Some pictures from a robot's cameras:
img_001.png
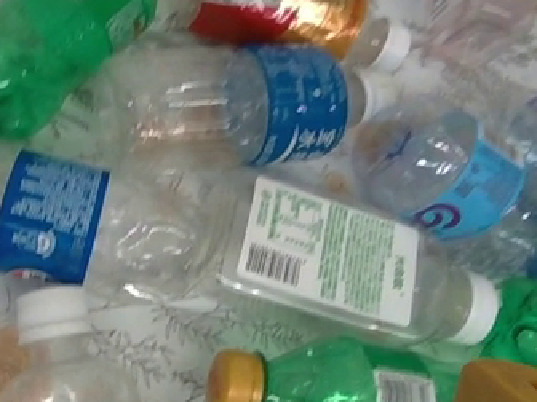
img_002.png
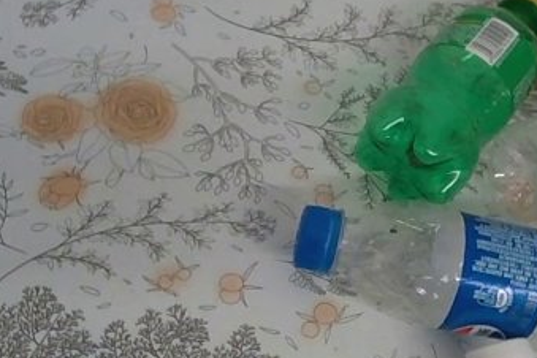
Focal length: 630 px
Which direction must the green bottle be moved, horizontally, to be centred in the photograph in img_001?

Right

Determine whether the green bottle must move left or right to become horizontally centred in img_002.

Left

